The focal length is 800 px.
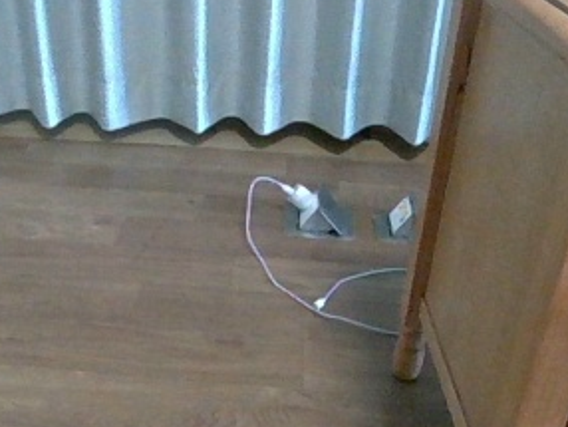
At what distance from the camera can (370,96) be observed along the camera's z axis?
178.2 centimetres

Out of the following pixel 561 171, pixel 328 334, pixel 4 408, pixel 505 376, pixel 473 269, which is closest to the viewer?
pixel 561 171

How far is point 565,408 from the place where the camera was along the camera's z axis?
1.832ft

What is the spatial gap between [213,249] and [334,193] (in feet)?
1.105

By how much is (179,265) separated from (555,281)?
32.51 inches

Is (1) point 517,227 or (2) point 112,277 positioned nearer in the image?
(1) point 517,227

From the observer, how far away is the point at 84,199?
4.817 feet

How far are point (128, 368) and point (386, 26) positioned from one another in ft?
3.282

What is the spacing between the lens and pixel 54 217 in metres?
1.394

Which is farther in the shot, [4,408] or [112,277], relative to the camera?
[112,277]

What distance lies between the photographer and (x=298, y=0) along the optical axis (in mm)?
1677

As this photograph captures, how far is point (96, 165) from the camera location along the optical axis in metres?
1.615

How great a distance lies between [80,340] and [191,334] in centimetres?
15.4

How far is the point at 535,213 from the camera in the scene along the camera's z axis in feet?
1.868

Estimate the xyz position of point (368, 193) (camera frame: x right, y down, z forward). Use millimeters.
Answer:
(161, -35, 1575)

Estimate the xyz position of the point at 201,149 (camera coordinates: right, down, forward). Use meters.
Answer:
(-0.178, -0.132, 1.723)

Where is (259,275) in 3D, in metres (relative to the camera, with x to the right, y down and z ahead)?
(-0.040, 0.098, 1.254)

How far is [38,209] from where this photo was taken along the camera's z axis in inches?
56.01

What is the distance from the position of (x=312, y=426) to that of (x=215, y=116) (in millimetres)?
975

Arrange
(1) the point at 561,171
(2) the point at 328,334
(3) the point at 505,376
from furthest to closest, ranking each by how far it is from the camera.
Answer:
(2) the point at 328,334, (3) the point at 505,376, (1) the point at 561,171

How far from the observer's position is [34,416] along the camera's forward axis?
0.913 m

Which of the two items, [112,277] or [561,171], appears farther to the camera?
[112,277]

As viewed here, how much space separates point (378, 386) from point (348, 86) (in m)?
0.863
